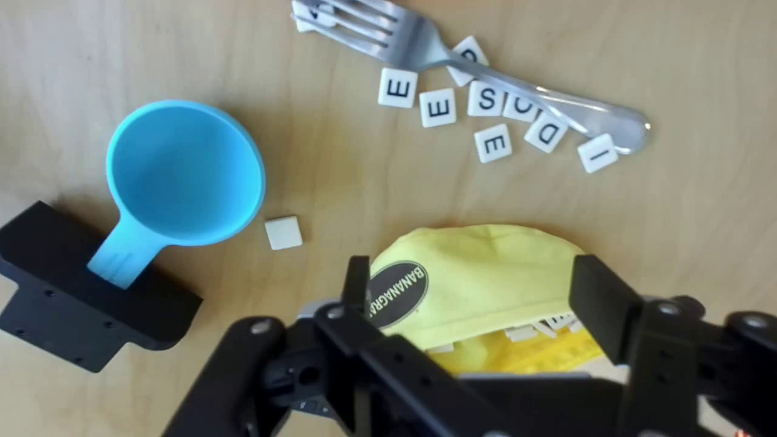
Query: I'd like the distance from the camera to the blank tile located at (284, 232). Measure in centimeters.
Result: 26.2
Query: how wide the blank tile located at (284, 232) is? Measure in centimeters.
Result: 2.0
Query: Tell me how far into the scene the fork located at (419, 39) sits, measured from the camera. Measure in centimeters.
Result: 22.4
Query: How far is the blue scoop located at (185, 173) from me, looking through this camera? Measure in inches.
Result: 9.3
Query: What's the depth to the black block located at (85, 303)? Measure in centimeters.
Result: 21.9
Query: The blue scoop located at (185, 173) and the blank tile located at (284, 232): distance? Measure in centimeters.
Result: 6.2
